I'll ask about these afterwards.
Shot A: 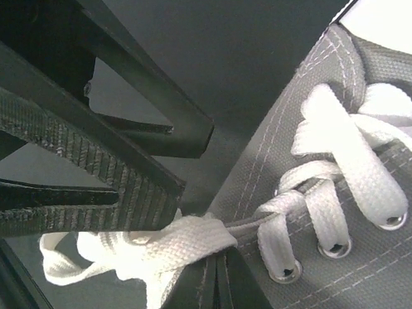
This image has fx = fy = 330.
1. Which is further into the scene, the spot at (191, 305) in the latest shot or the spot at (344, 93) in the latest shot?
The spot at (344, 93) in the latest shot.
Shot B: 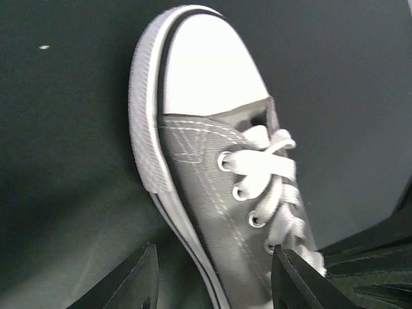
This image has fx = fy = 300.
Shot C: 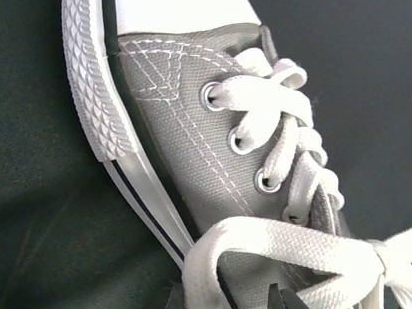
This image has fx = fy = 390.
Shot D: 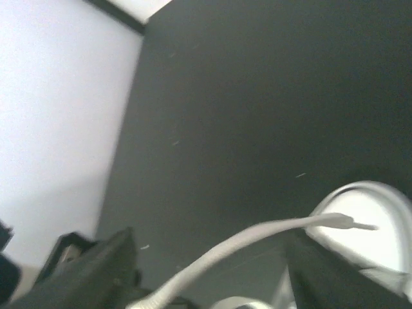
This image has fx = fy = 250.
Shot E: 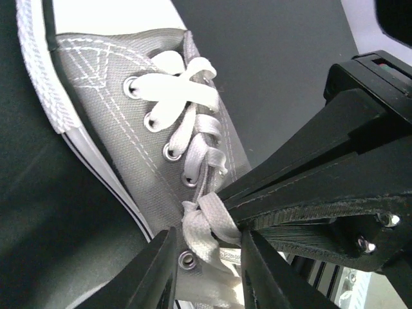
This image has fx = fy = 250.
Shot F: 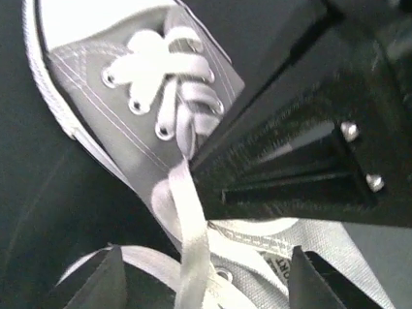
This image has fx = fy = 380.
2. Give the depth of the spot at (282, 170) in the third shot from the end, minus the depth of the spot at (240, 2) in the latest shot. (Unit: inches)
2.0 in.
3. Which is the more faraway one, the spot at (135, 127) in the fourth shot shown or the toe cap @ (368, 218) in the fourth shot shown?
The spot at (135, 127) in the fourth shot shown.
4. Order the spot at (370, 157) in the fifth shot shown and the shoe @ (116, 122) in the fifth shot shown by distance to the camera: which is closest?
The spot at (370, 157) in the fifth shot shown.
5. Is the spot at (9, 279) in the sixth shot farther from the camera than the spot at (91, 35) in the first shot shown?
Yes.
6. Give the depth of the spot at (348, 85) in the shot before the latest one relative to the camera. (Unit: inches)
Approximately 4.1 in.
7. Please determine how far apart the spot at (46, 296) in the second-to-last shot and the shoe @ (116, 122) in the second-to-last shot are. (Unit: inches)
Approximately 3.2 in.
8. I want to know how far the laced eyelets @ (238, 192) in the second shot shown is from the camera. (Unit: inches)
Approximately 5.4 in.
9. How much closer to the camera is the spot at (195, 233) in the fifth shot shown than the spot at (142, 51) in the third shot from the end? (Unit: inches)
24.7 in.
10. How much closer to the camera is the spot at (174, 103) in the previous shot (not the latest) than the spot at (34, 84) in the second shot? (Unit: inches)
1.0 in.
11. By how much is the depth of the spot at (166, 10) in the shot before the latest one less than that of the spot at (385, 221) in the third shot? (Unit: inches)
5.8 in.
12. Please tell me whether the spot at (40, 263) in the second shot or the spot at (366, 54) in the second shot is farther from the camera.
The spot at (366, 54) in the second shot.
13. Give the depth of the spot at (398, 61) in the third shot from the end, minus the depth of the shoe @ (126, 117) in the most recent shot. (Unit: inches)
3.2 in.
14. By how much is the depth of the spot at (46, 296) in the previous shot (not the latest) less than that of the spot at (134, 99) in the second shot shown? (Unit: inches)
1.1 in.
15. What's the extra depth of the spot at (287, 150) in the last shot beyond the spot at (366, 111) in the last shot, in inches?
Approximately 1.8 in.
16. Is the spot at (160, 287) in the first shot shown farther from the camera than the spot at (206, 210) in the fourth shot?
No.
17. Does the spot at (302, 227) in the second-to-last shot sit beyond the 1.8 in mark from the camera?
Yes.
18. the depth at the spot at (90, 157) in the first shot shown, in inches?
Approximately 3.0 in.
